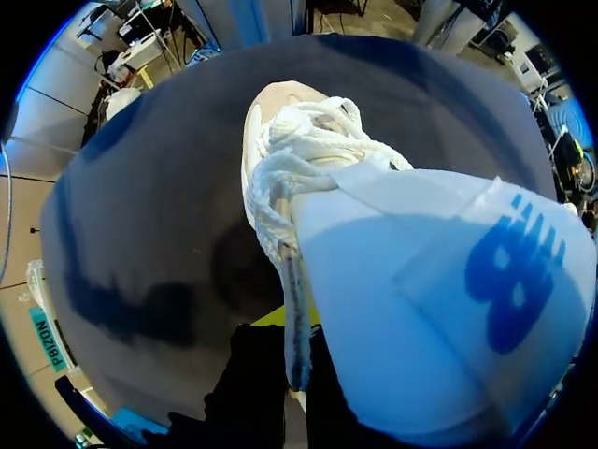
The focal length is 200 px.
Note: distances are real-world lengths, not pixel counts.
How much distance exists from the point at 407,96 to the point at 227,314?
316 mm

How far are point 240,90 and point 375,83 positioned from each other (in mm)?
153

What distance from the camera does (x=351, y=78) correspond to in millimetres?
169

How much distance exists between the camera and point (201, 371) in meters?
0.182

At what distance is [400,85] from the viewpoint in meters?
0.167

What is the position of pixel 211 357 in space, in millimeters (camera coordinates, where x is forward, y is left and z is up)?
(181, 101, -152)

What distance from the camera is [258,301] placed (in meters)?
0.177

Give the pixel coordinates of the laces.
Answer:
(299,140)

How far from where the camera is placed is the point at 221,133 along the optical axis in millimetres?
175

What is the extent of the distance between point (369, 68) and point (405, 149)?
0.374 ft

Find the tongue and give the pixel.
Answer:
(439, 310)

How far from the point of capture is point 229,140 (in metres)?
0.175

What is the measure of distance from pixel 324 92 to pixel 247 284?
211mm

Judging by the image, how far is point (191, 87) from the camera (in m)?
0.175

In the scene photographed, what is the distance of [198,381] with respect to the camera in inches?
7.21

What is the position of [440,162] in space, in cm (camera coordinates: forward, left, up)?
(16.8, -15.9, 7.4)
